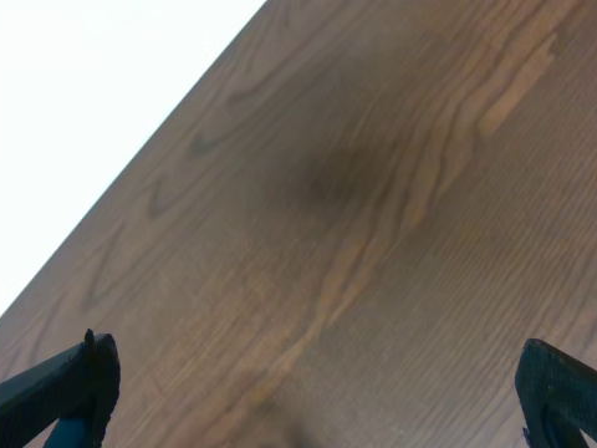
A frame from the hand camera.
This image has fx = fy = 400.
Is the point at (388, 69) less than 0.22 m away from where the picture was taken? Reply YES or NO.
NO
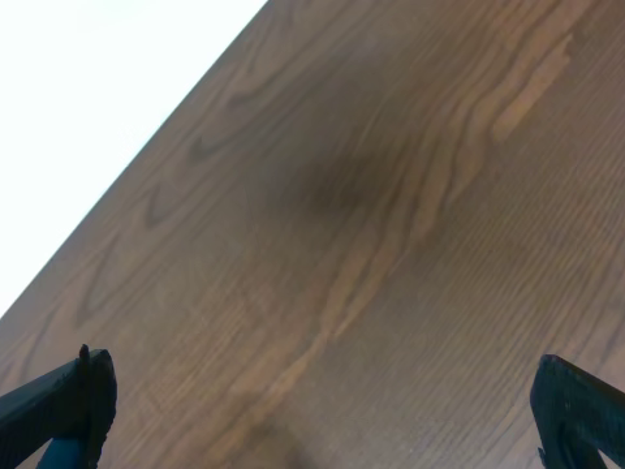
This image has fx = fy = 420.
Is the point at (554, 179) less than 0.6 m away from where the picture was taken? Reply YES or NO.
YES
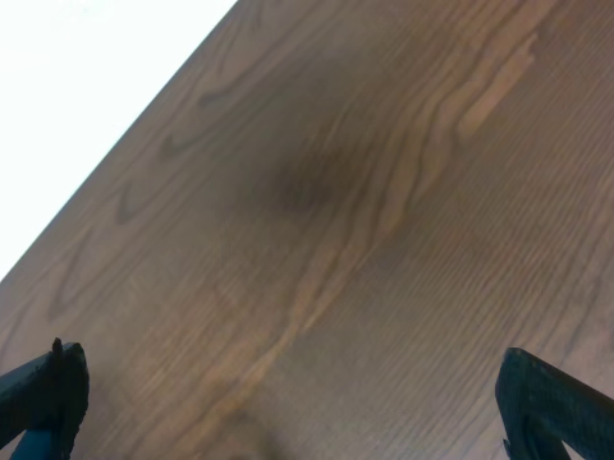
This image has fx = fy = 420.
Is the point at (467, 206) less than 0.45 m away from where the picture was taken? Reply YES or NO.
YES
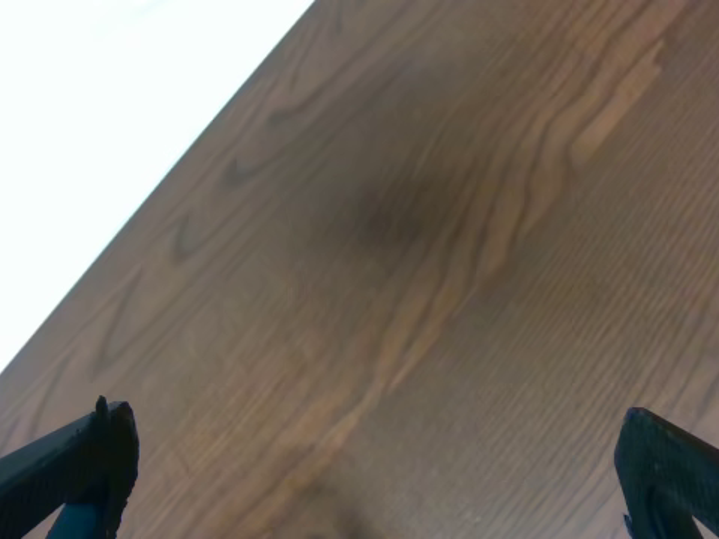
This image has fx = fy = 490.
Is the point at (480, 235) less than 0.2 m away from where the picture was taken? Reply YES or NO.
NO
